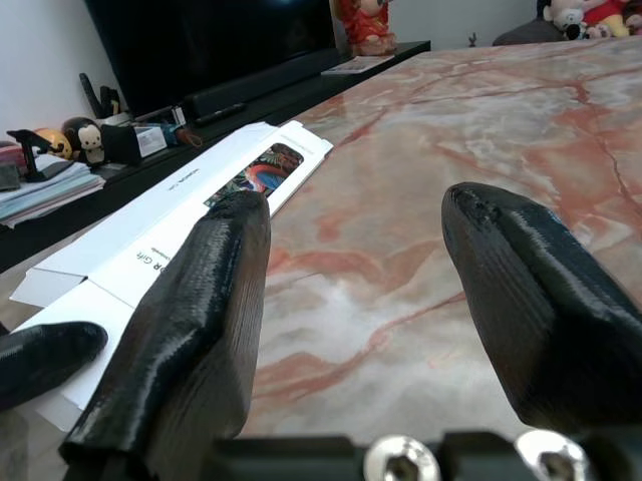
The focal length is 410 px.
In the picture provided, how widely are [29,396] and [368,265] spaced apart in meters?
0.183

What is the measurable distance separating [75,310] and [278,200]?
17.1 centimetres

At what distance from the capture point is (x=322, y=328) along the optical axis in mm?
218

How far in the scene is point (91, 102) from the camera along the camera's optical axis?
4.060 feet

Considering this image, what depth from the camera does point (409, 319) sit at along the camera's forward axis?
8.33 inches

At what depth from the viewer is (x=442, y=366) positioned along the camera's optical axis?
0.184 m

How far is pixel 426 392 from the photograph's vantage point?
0.174 metres

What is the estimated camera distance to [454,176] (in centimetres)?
33.2

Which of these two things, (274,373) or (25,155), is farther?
(25,155)

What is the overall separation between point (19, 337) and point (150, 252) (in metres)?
0.100

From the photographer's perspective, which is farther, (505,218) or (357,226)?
(357,226)

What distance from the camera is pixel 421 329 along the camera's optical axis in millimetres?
204

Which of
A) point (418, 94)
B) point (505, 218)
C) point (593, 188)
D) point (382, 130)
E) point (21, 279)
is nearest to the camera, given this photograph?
point (505, 218)

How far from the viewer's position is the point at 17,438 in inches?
7.51

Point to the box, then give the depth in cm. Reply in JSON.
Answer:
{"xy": [201, 194], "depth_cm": 32.2}

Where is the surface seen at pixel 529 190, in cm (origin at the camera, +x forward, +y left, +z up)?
(29.3, -15.3, 3.3)

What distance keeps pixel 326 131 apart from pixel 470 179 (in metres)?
0.223

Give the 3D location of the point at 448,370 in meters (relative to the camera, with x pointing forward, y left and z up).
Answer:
(0.181, -0.058, -0.060)
